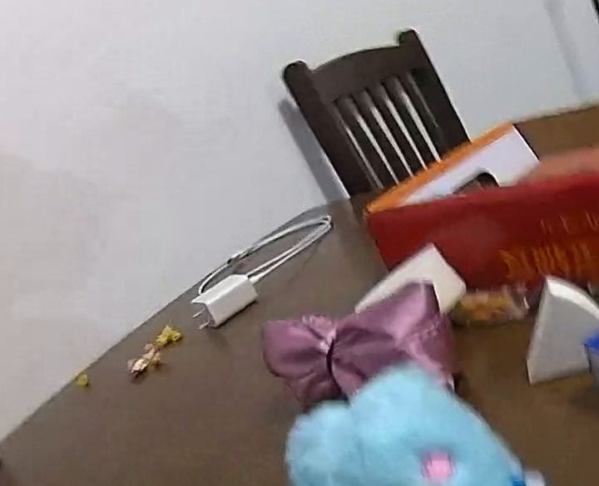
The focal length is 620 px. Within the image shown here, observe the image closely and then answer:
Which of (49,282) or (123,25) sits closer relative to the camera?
(49,282)

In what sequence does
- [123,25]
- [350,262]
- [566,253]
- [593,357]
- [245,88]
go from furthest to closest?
[245,88]
[123,25]
[350,262]
[566,253]
[593,357]

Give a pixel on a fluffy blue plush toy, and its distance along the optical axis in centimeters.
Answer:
(398, 461), 14.4 centimeters

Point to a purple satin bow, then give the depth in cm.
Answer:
(355, 344), 29.0 cm

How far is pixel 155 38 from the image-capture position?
0.88m

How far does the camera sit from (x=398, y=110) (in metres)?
1.16

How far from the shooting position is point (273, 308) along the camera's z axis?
0.56m

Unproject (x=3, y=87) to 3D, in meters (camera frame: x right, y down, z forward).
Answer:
(-0.389, -0.218, 0.726)

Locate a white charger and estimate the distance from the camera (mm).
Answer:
(226, 290), 595 mm

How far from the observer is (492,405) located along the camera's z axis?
0.26 metres

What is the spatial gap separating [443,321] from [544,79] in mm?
1647

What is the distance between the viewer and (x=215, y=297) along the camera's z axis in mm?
591

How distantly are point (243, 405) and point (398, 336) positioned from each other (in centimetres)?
15.2

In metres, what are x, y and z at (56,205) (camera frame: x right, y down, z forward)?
(-0.314, -0.061, 0.759)

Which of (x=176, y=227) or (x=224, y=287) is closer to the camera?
(x=224, y=287)

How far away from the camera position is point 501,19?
1.58 metres

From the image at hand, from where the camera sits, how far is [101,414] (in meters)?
0.53

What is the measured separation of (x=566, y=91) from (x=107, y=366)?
1.64 metres

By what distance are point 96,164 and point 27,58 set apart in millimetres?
182

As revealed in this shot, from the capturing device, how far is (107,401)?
554mm
